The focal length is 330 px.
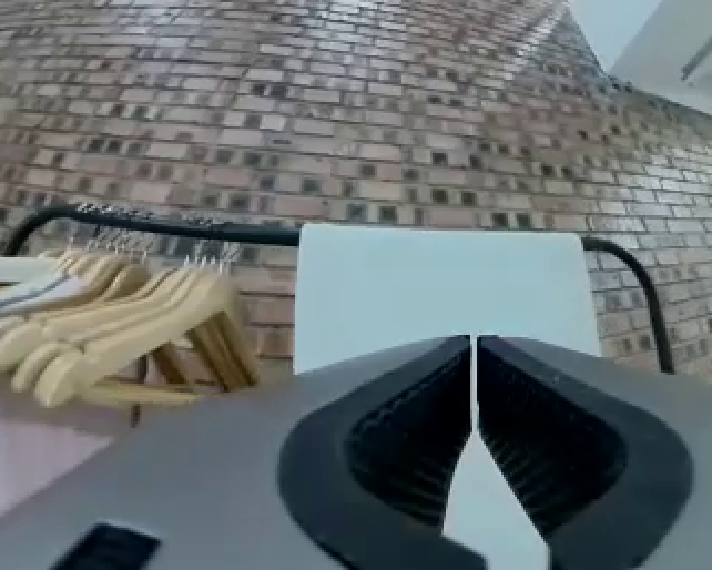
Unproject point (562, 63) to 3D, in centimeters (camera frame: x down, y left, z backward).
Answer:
(-92.2, -84.5, -101.3)

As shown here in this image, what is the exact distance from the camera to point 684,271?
0.772m

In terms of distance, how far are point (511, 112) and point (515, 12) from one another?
0.785 m

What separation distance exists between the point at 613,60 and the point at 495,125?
847 mm

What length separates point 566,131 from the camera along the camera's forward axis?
2.954ft

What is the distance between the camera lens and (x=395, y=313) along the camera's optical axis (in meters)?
0.426

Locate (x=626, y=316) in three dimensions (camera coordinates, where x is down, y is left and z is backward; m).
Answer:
(0.135, -0.708, -0.739)

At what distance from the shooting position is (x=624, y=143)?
904mm

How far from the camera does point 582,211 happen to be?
0.820 m

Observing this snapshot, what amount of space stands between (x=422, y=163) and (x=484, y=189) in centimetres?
18.7

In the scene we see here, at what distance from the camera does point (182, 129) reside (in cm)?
84.5

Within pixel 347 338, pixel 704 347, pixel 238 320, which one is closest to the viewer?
pixel 347 338

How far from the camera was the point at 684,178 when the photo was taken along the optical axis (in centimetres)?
87.1

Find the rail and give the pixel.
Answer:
(143, 222)

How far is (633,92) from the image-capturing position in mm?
998

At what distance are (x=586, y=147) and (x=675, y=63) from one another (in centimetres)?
85.3

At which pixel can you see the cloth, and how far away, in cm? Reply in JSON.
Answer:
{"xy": [440, 280], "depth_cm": 43.5}

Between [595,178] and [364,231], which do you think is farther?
[595,178]

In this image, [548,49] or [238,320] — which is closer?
[238,320]
